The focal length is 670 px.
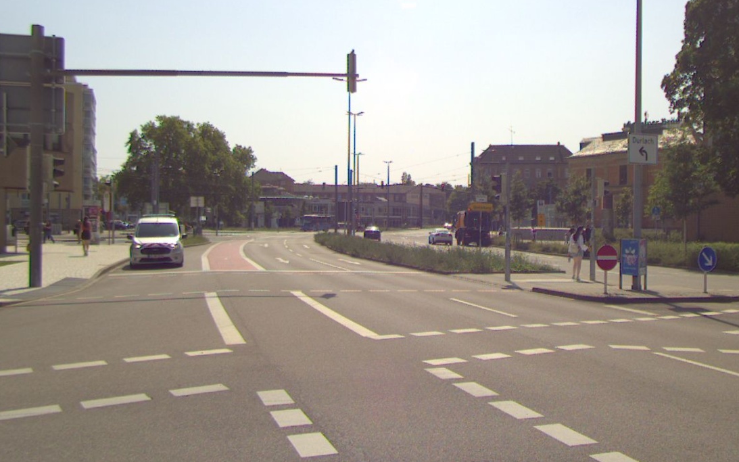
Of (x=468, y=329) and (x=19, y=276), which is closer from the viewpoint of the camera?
(x=468, y=329)

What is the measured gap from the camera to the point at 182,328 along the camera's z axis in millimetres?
9192

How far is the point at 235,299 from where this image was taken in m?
12.4

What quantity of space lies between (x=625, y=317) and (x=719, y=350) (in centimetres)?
321

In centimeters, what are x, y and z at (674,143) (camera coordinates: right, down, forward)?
(1531, -423, 3244)

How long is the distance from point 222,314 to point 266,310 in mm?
789

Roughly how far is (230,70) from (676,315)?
12.6 m

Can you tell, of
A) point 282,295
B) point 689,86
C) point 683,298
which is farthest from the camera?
point 689,86

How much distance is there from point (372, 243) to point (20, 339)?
25.8 metres

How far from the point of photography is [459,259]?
78.3 feet

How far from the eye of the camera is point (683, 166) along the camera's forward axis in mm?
31402

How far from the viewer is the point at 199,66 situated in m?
17.8

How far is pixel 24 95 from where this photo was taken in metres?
17.2

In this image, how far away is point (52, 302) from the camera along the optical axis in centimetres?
1229

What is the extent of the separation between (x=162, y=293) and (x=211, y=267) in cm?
765

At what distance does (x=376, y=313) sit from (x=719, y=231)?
4823 centimetres

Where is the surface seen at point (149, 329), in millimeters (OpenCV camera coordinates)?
(-2946, 1269, 9183)

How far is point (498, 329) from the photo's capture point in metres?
9.50

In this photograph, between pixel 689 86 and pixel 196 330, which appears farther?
pixel 689 86

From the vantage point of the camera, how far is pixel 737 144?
30830 mm

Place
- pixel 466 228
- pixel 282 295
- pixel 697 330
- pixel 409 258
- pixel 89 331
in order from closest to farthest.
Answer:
pixel 89 331 < pixel 697 330 < pixel 282 295 < pixel 409 258 < pixel 466 228

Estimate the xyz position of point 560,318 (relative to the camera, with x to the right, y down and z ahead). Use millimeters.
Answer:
(3161, 1382, 10798)

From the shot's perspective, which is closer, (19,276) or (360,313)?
(360,313)
